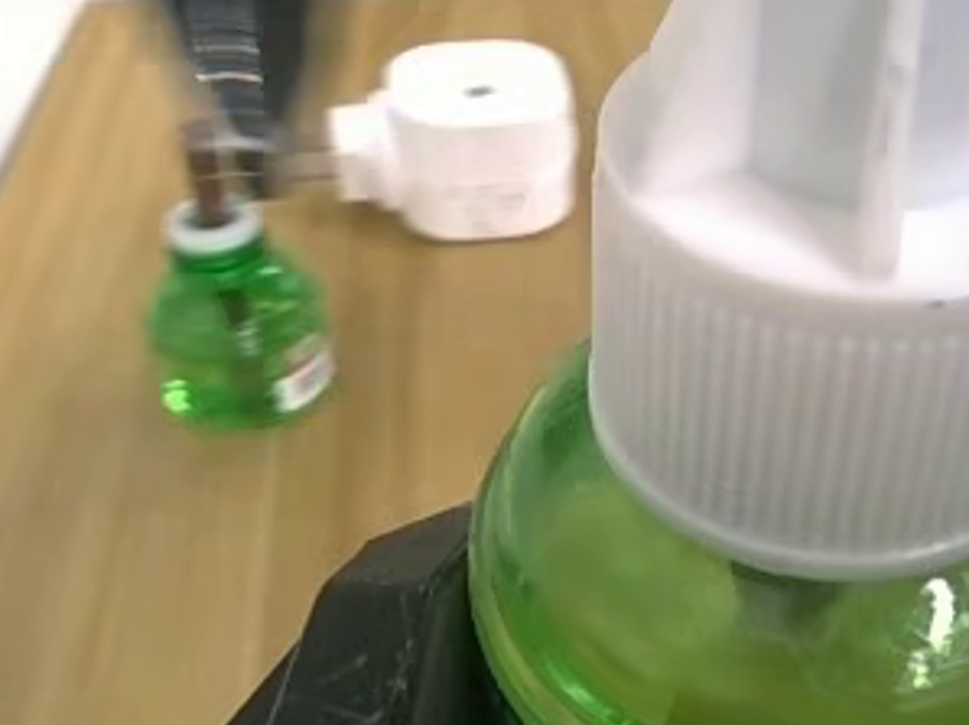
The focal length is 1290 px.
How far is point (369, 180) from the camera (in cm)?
38.8
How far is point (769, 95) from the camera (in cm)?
5.8
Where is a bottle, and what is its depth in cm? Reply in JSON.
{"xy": [235, 323], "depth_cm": 31.2}
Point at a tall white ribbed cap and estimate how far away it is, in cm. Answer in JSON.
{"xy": [863, 193], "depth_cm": 5.7}
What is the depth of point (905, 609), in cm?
6.6
